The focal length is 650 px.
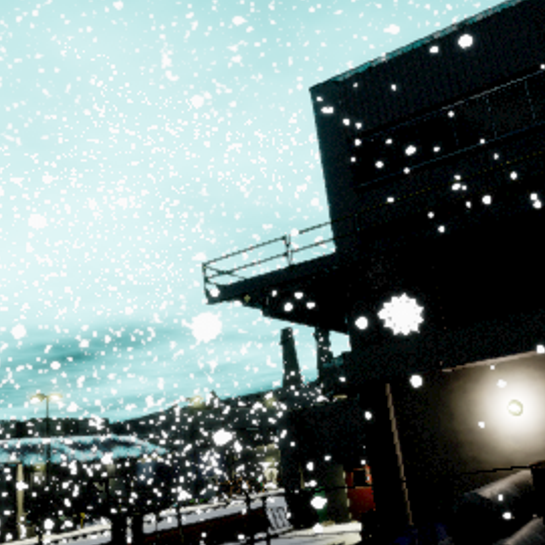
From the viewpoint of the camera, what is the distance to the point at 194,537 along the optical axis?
23.6 m

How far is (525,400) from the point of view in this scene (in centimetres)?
1704

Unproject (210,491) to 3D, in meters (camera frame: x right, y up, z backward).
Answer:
(-6.80, -24.99, -74.64)

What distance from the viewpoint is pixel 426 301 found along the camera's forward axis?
17539 millimetres

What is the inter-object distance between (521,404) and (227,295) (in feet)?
28.6

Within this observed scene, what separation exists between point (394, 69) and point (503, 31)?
3559mm

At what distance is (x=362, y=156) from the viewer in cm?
2125

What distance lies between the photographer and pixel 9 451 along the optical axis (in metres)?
60.5

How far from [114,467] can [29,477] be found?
11.0 metres

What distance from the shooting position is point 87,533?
144 feet

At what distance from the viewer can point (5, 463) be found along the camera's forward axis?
4875cm

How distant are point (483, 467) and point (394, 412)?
9.52 ft

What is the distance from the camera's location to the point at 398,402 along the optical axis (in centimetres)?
1895

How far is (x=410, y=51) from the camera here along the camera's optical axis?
20798 mm

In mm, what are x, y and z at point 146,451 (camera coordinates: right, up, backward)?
(-13417, -19265, -70892)

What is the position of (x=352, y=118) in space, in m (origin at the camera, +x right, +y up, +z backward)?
(2.74, 5.22, -21.57)
